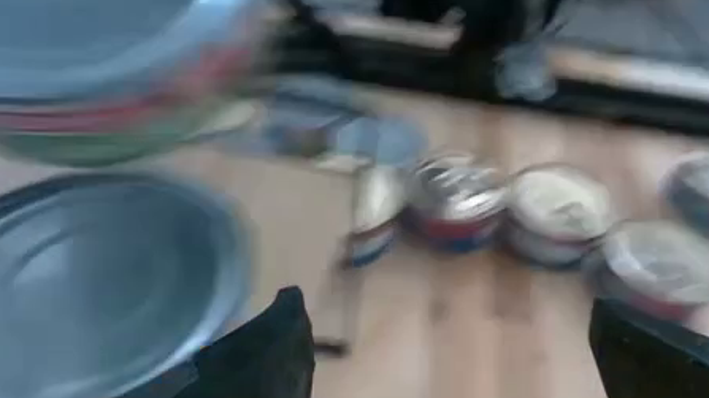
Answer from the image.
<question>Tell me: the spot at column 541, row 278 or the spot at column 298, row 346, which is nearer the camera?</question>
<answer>spot at column 298, row 346</answer>
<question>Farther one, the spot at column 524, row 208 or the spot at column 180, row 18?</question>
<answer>spot at column 524, row 208</answer>
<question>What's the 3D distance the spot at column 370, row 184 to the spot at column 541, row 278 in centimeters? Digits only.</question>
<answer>15.2</answer>
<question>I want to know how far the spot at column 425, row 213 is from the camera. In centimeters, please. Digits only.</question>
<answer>38.1</answer>
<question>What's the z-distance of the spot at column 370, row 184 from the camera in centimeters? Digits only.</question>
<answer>39.1</answer>
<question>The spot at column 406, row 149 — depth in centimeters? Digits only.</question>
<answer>44.8</answer>
